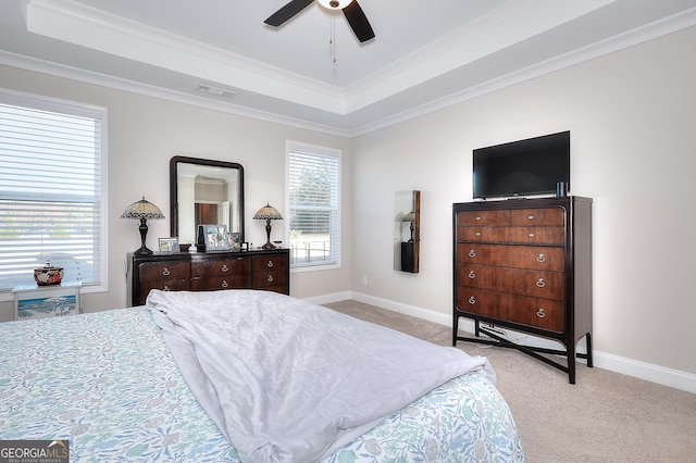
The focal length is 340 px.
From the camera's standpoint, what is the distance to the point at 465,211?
3.28m

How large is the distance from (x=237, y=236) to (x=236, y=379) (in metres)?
3.28

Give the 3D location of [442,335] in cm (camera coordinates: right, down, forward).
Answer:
(102, 113, 369)

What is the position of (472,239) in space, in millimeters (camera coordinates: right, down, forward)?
(1188, 78, 3240)

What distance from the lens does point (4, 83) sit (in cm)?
301

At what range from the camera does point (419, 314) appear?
4.37 metres

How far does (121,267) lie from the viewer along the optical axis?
3.54 meters

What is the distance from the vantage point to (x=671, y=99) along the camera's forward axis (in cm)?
254

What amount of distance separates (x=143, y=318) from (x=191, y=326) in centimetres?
52

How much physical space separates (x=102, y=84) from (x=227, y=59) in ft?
4.12

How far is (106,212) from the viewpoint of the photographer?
3449mm

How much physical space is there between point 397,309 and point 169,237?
2.99 meters

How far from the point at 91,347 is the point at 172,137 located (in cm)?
298

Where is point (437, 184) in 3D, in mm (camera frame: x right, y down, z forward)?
(1099, -580, 4160)

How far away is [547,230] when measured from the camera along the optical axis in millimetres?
2711

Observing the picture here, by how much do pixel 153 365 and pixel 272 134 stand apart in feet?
12.5

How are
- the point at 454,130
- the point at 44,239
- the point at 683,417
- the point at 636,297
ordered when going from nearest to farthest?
the point at 683,417
the point at 636,297
the point at 44,239
the point at 454,130

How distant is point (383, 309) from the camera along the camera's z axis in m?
4.83

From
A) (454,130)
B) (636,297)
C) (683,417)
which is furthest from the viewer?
(454,130)

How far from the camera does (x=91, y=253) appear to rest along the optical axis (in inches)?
134

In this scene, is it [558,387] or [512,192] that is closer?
[558,387]

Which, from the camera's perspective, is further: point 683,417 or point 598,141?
point 598,141

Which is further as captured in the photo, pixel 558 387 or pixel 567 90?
pixel 567 90
